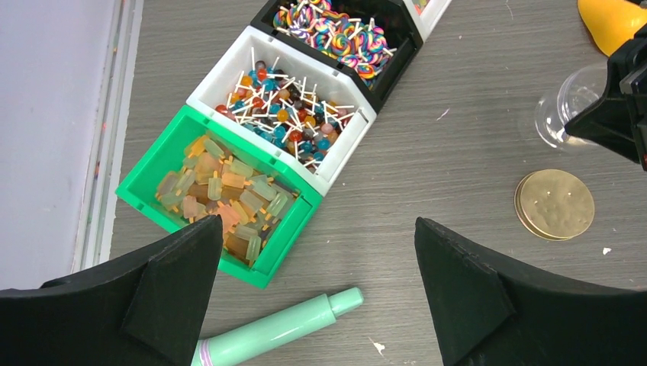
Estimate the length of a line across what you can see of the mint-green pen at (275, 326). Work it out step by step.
Real size: about 3.2 cm
Edges: (271, 315), (282, 345)
Size in the image = sqrt((282 - 271)^2 + (345 - 315)^2) = 32 px
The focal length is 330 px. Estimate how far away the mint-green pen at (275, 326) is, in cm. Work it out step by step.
Distance = focal length * real size / size in the image = 330 * 3.2 / 32 = 33.0 cm
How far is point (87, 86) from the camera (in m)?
0.491
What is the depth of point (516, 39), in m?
0.450
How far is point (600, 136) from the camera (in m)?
0.294
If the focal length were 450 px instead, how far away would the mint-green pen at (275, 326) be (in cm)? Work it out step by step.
Distance = focal length * real size / size in the image = 450 * 3.2 / 32 = 45.0 cm
